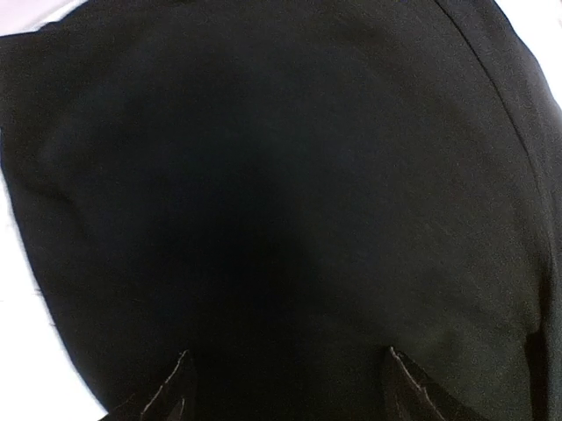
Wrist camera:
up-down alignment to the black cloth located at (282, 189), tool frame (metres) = up: 0.05
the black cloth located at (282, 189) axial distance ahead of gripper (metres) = 0.04
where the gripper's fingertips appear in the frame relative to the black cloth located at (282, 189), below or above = below
